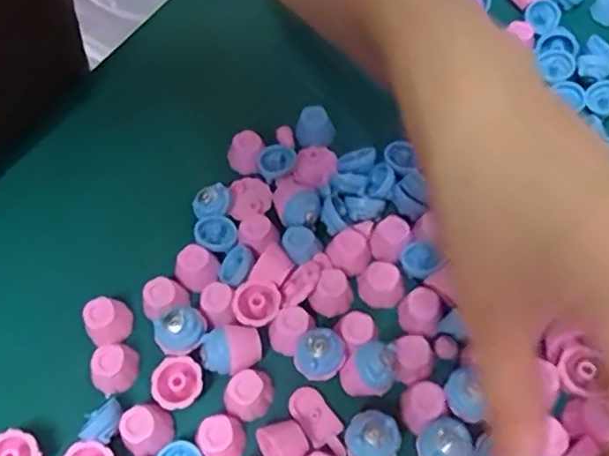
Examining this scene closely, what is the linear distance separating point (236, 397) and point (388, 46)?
0.14 meters

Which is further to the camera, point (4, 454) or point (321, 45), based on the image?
point (321, 45)

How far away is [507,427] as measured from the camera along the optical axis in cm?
18.5

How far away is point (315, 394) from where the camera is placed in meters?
0.26

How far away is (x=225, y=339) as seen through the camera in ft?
0.83

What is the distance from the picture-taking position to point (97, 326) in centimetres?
26.6

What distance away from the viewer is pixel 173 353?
0.848 feet

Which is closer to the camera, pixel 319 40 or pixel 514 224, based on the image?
pixel 514 224

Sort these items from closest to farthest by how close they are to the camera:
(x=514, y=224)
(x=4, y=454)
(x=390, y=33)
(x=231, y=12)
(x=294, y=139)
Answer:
(x=514, y=224) < (x=390, y=33) < (x=4, y=454) < (x=294, y=139) < (x=231, y=12)

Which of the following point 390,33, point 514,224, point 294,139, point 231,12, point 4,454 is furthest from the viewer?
point 231,12

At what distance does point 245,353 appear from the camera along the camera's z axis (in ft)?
0.85

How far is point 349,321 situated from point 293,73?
15.6 centimetres

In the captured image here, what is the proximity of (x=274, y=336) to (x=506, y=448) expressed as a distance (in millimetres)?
112

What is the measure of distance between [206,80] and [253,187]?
9.4 cm

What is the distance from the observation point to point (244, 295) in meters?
0.28

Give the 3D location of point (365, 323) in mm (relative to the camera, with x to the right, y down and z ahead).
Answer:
(25, 40, 261)

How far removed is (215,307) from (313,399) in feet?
0.18

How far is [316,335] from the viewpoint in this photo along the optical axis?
0.25 m

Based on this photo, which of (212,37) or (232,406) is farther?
(212,37)

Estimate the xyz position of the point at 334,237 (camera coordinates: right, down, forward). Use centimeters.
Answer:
(1.3, 0.4, 28.1)

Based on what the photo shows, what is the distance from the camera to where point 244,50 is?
35.9 cm

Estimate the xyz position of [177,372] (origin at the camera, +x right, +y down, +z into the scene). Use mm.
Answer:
(-51, 59, 256)

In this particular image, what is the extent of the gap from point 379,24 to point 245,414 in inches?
6.28
